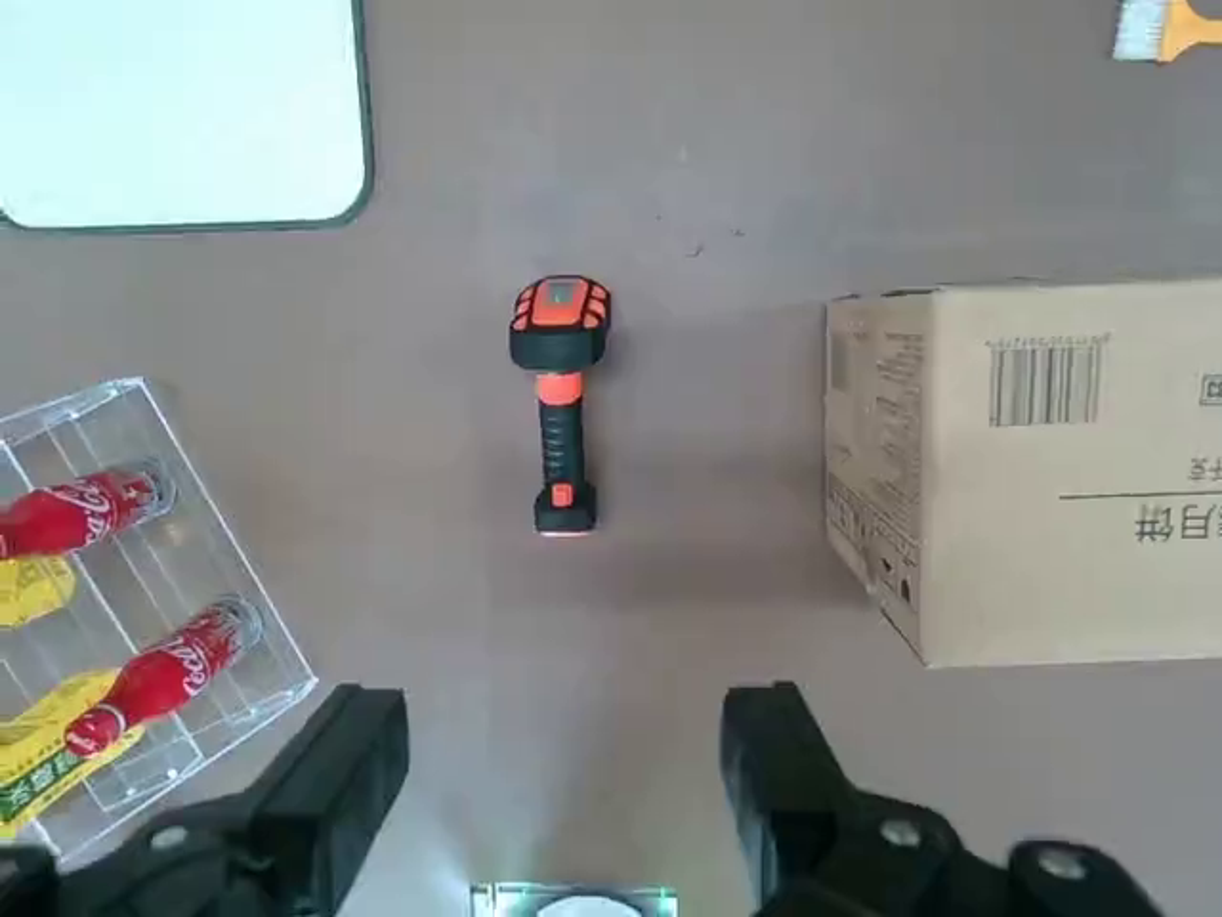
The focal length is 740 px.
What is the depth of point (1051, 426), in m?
0.37
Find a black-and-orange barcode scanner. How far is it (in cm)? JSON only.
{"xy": [562, 314], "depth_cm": 52.9}
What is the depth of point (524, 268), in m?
0.59
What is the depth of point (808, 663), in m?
0.65
